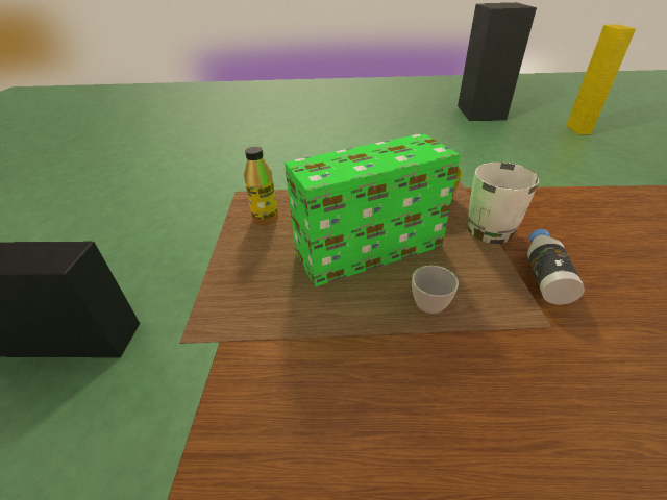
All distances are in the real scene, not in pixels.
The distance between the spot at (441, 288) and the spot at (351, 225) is 16.3cm.
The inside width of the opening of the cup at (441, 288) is 5.9cm.
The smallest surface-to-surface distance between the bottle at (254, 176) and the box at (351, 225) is 10.6cm.
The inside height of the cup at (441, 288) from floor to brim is 4.3cm.
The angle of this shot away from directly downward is 51°.
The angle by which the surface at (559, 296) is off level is 90°.
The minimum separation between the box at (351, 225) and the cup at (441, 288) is 7.0cm.
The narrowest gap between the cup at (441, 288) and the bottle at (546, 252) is 12.5cm.
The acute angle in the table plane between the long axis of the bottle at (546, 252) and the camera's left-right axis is 80°.
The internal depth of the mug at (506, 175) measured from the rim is 10.5cm.
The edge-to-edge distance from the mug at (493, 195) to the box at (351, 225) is 5.9cm.
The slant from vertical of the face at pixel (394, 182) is 0°.
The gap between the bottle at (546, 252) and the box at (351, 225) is 13.2cm.
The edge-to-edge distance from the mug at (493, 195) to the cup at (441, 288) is 15.0cm.
